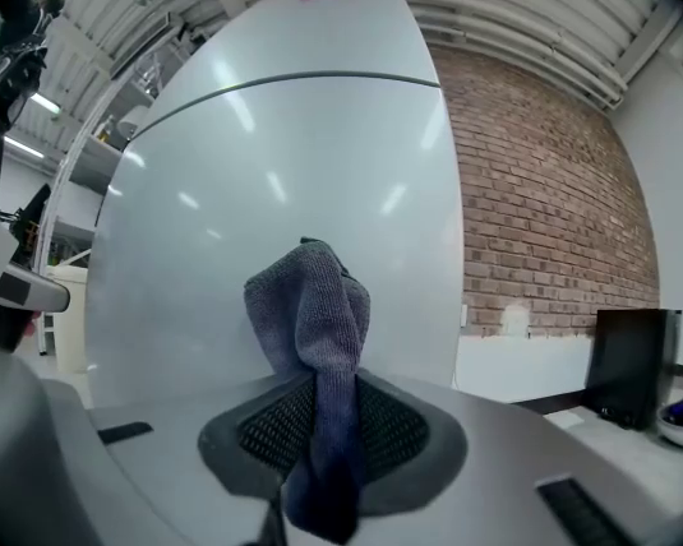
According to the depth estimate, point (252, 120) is 0.152 m from the camera.
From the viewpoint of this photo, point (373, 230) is 0.139 m away.
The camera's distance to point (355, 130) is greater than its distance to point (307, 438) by 0.060 m.
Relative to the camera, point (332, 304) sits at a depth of 0.098 m.
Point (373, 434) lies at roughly 0.081 m from the camera.
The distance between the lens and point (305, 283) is 0.104 m.
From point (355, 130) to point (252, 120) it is 0.104 m.
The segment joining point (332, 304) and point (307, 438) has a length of 0.079 m.
